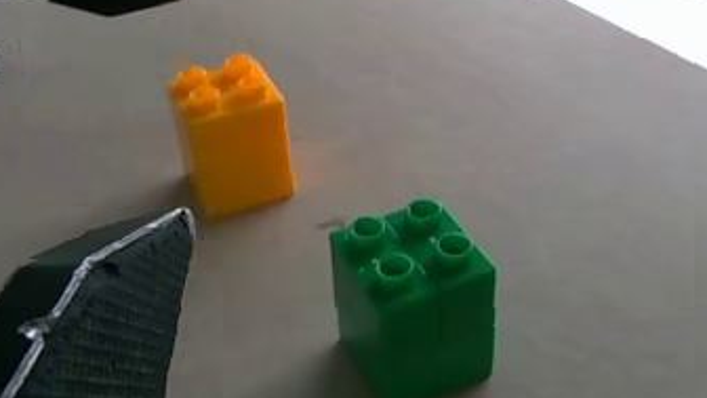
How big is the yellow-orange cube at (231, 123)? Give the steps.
Physical size ≈ 4.5 cm
Edge pixels: (216, 69), (255, 207)
Size in pixels = √((255 − 216)² + (207 − 69)²) = 143 px
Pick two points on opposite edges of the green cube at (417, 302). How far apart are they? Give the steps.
Physical size ≈ 4.5 cm
Edge pixels: (384, 217), (452, 390)
Size in pixels = √((452 − 384)² + (390 − 217)²) = 186 px
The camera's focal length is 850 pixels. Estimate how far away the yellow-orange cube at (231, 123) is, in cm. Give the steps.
Distance = focal length × physical size ÷ size in pixels = 850 × 4.5 ÷ 143 = 26.7 cm
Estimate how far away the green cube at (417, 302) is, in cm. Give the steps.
Distance = focal length × physical size ÷ size in pixels = 850 × 4.5 ÷ 186 = 20.6 cm
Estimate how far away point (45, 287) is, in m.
0.08
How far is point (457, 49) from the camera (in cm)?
35.6
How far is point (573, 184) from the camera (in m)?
0.27
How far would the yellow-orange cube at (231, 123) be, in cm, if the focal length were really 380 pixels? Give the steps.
Distance = focal length × physical size ÷ size in pixels = 380 × 4.5 ÷ 143 = 12.0 cm
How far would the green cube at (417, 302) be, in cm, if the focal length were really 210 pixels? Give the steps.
Distance = focal length × physical size ÷ size in pixels = 210 × 4.5 ÷ 186 = 5.1 cm
